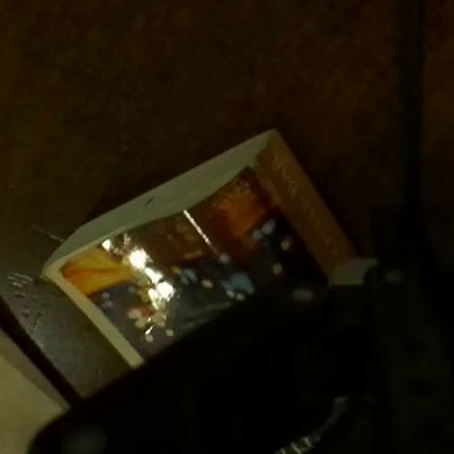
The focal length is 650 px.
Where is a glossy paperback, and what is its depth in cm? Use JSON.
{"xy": [202, 255], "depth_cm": 23.5}
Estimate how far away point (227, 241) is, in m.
0.230
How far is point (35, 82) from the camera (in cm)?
26.0
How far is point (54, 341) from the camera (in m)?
0.330
